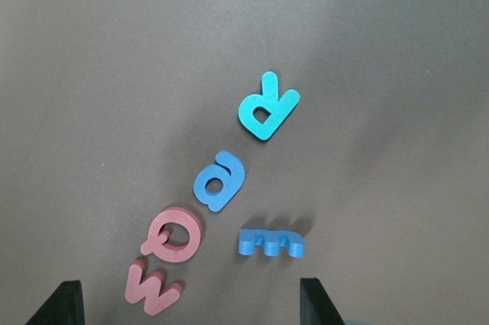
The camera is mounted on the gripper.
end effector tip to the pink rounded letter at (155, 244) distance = 6 centimetres
